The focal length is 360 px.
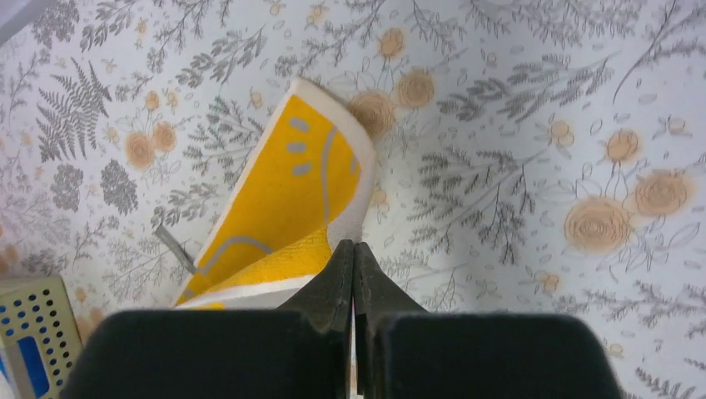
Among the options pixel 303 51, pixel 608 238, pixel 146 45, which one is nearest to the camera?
pixel 608 238

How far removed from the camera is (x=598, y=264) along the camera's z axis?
0.825 feet

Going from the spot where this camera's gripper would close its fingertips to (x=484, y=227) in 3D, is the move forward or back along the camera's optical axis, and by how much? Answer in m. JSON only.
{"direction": "forward", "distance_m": 0.125}

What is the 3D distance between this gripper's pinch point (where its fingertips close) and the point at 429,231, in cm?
15.3

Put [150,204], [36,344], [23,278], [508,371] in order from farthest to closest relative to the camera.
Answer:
1. [23,278]
2. [36,344]
3. [150,204]
4. [508,371]

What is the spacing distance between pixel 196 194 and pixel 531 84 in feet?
1.04

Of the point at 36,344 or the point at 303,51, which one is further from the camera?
the point at 36,344

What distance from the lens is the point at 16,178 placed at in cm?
47.2

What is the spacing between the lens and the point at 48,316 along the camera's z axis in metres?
0.46

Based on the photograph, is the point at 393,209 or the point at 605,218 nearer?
the point at 605,218

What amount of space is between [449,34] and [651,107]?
136 millimetres

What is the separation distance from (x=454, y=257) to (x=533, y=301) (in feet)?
0.22

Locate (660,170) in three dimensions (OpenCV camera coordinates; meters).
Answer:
(0.194, -0.021, 0.228)

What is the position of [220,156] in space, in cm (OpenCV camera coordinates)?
(-13.2, -4.6, 34.8)

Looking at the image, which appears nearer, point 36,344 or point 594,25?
point 594,25

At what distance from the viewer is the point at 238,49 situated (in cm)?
31.8

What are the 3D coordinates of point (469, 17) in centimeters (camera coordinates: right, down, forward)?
(7.9, -12.9, 24.8)

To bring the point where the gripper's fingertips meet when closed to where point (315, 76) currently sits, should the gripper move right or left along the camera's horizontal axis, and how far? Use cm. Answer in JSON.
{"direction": "left", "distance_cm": 3.2}

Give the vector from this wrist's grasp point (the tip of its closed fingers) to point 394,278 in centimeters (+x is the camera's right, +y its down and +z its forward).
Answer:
(3.3, 4.7, 16.0)

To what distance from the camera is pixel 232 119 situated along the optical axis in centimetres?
33.4

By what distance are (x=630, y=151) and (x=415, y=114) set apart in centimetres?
14.4

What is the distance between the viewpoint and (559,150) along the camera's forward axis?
0.25m

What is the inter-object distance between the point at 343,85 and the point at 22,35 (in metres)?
0.41

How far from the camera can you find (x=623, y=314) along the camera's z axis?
0.25 metres

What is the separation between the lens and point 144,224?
405mm

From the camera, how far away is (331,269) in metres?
0.11

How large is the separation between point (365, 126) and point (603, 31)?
16.9 cm
